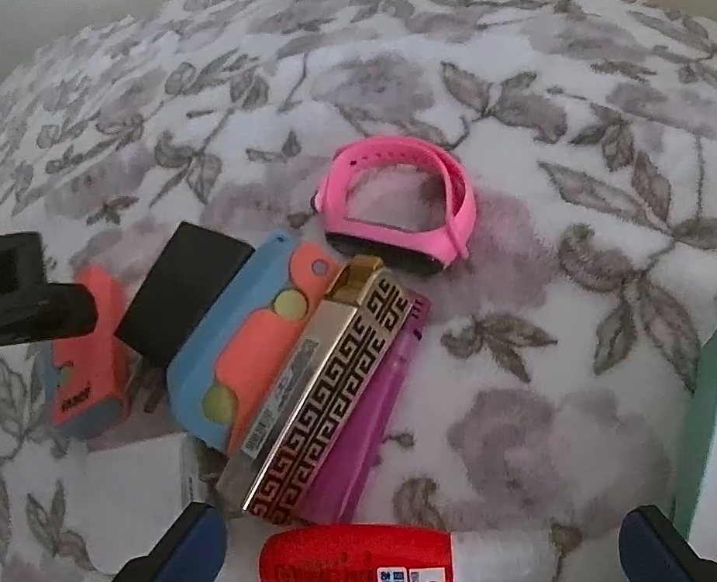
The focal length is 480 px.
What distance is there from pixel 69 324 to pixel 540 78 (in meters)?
0.24

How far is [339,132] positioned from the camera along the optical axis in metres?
0.22

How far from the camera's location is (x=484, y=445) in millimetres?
136

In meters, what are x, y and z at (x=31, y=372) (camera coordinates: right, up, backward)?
(-0.168, -0.033, -0.199)

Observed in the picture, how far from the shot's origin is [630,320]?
0.14 m

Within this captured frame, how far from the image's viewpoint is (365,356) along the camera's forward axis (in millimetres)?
139

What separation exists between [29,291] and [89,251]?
0.15m

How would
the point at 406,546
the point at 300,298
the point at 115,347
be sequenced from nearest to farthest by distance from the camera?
1. the point at 406,546
2. the point at 300,298
3. the point at 115,347

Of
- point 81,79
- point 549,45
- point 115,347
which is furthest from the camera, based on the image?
point 81,79

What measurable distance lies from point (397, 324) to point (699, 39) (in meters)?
0.30

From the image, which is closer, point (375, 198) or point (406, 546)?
point (406, 546)

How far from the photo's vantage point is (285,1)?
35.0 cm

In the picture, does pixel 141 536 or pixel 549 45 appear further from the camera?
pixel 549 45

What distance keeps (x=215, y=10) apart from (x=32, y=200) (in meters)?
0.24

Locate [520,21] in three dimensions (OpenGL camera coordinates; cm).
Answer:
(9.6, 17.9, -26.2)

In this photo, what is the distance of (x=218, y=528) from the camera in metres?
0.10

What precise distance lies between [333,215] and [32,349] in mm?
172

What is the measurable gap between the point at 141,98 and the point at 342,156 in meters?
0.23

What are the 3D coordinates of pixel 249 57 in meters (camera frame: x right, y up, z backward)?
(-0.080, 0.165, -0.303)

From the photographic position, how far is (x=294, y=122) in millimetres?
228

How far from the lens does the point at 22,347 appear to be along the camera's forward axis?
8.27 inches

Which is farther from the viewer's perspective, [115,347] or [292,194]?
[292,194]

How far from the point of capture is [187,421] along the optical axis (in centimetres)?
13.3
